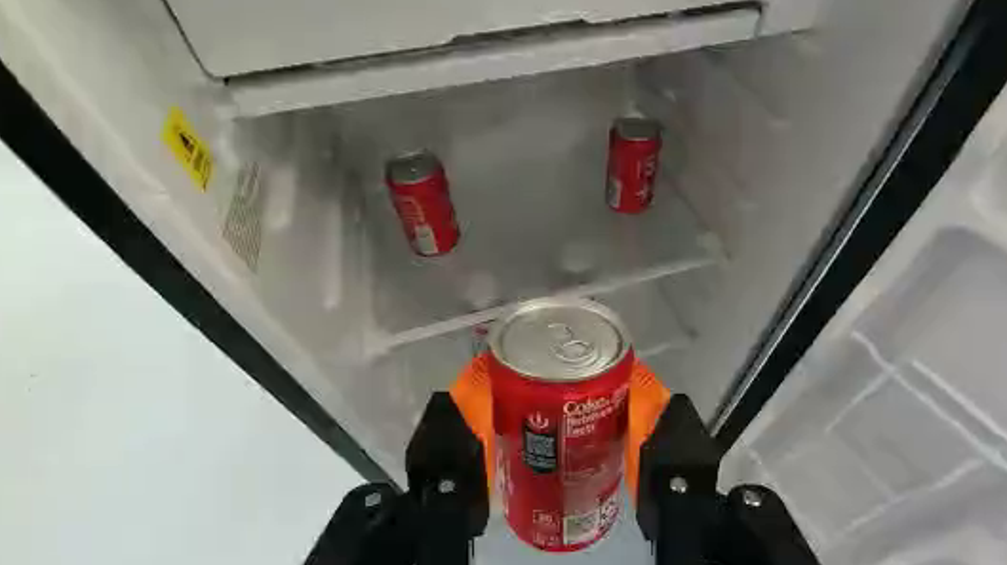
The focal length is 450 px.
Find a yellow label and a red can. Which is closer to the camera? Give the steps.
Yellow label: pixel (181, 139), depth ≈ 20.9 cm
Red can: pixel (634, 139), depth ≈ 47.6 cm
Depths: 20.9 < 47.6
Closer to the camera: yellow label
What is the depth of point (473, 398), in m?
0.154
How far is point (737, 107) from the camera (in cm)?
42.5
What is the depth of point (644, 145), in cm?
47.7
